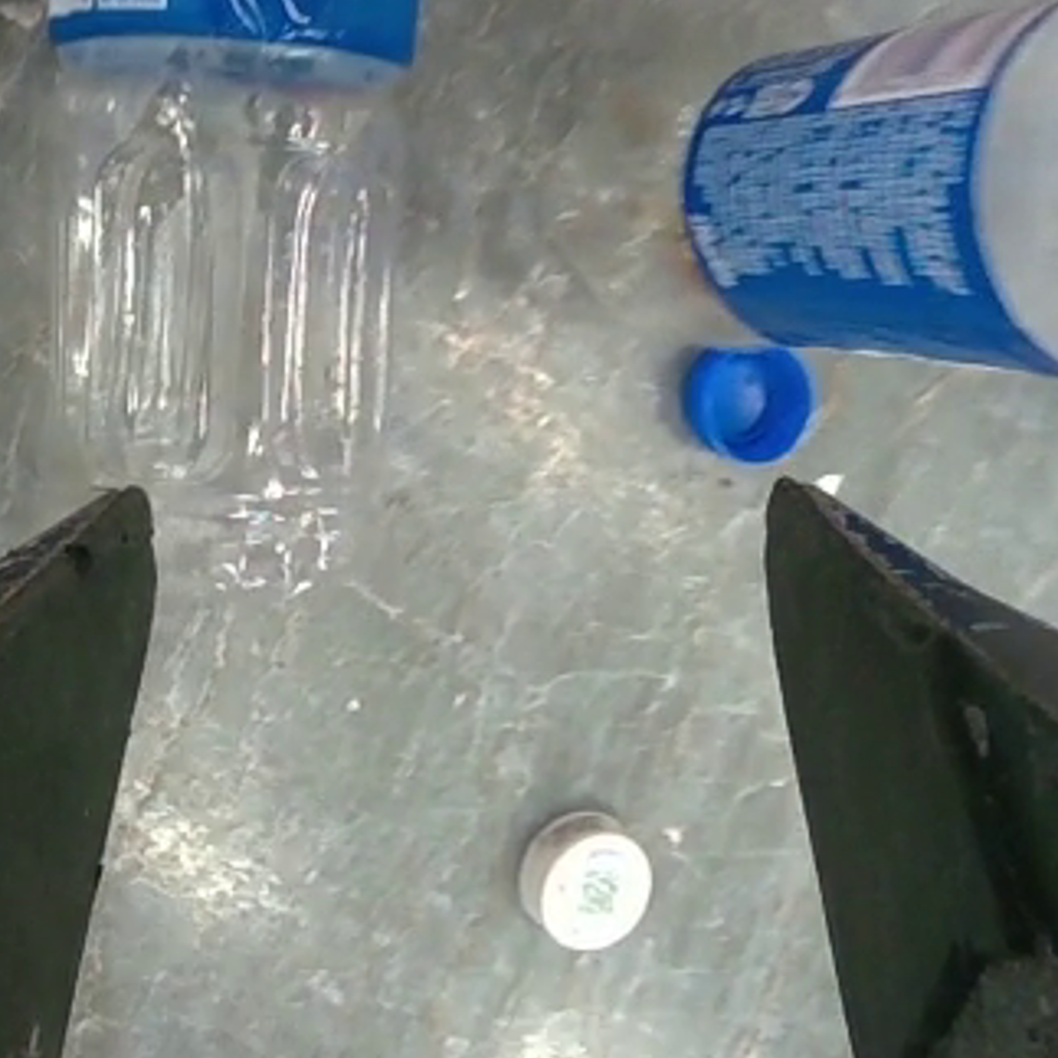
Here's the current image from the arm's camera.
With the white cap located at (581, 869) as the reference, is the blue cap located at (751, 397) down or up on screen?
up
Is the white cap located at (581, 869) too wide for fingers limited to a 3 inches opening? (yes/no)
no
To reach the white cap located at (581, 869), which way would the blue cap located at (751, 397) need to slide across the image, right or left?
left
